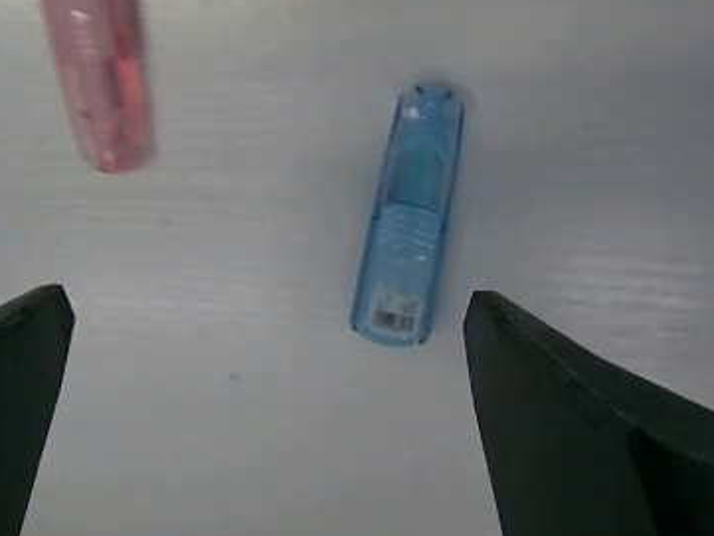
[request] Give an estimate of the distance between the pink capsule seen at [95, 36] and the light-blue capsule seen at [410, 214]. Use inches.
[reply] Roughly 4.4 inches.
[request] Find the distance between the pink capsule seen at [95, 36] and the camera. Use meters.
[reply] It's roughly 0.232 meters from the lens.
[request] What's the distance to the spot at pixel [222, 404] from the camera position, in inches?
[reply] That's 11.3 inches.
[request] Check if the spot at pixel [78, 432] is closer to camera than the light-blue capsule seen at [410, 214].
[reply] nope
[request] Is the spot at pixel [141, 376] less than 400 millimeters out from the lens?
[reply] yep
